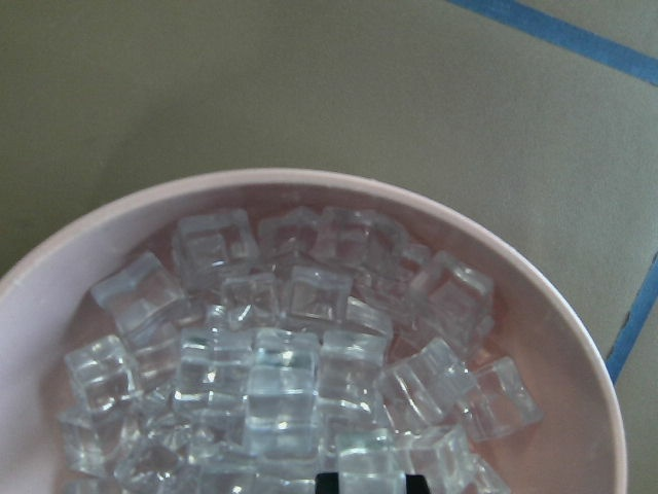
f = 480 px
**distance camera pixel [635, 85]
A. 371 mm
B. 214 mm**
B

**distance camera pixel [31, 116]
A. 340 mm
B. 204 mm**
B

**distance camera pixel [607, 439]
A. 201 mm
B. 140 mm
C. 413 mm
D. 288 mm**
B

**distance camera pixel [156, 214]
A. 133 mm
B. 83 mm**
A

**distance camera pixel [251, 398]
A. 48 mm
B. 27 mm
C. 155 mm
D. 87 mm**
C

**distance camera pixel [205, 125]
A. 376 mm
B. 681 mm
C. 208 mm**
C

